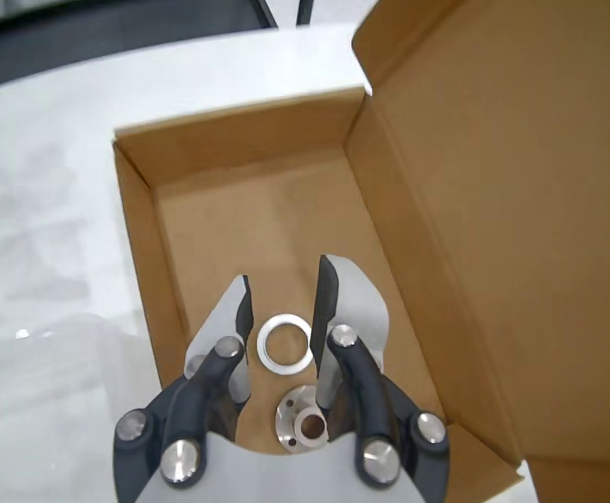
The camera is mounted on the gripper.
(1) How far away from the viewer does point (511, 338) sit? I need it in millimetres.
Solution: Approximately 161 millimetres.
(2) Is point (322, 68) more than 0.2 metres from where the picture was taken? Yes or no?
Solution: Yes.
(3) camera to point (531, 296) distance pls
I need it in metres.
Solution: The camera is 0.151 metres from point (531, 296).
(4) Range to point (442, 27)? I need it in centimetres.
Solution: About 17.0 centimetres.
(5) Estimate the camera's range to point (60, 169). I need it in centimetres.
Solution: I'd estimate 24.1 centimetres.
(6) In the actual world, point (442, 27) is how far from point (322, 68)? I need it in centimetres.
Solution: Roughly 17.7 centimetres in a straight line.
